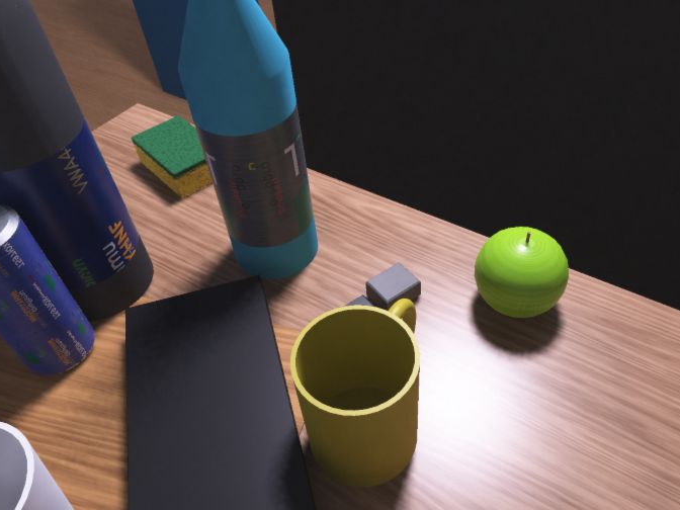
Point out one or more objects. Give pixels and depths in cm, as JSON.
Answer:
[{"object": "can", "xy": [12, 286], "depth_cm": 38.8}, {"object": "sponge", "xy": [174, 155], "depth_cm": 59.3}, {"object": "mug", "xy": [359, 377], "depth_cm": 41.3}, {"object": "block", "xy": [393, 286], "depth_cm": 46.8}]

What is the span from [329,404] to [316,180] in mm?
262

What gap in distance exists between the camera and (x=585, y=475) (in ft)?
1.203

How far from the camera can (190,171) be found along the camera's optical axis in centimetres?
58.4

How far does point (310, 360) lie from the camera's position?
36.6cm

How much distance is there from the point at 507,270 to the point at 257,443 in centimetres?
21.3

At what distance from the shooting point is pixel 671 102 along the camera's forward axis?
62.1 centimetres

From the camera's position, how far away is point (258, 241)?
0.476m

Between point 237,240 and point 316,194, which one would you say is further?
point 316,194

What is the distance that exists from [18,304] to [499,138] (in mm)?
617

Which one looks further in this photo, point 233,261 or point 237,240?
point 233,261

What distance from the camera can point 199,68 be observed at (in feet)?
1.230

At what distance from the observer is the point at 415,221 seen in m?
0.546

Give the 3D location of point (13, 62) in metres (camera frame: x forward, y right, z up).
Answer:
(0.347, -0.189, 0.112)

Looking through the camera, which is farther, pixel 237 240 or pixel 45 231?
pixel 237 240

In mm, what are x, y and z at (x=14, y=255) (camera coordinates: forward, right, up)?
(380, -206, 0)

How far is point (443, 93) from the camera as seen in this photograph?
0.796m

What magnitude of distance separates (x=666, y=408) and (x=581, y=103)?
419 millimetres
